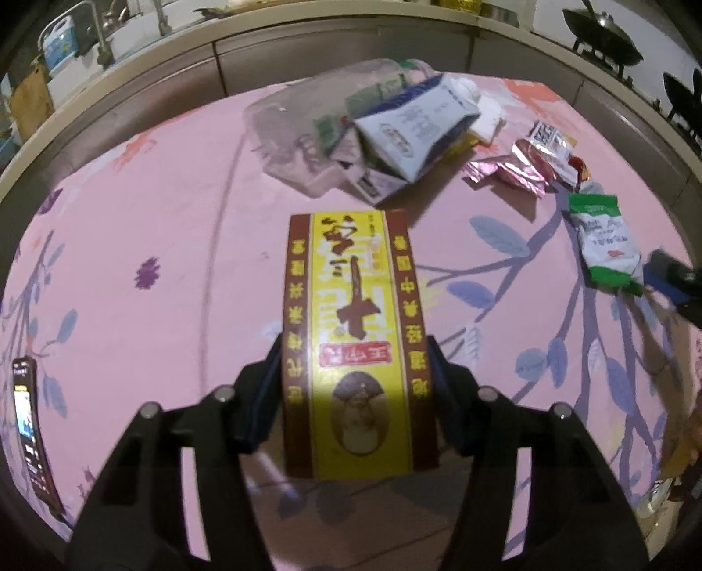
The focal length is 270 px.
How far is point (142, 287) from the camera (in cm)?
14.6
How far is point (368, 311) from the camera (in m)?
0.108
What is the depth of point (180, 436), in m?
0.063
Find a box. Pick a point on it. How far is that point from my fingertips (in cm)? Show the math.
Where the fingertips would meet: at (354, 349), depth: about 13.1 cm
Box: at (355, 343), depth: about 10.1 cm
Forward = object depth - fingertip depth = 10.1 - 13.1 = -3.0 cm
Right of the fingertips: about 0.0 cm
Down from the fingertips: about -1.0 cm
Distance = sqrt(forward^2 + right^2 + down^2) = sqrt((-3.0)^2 + 0.0^2 + (-1.0)^2) = 3.2 cm
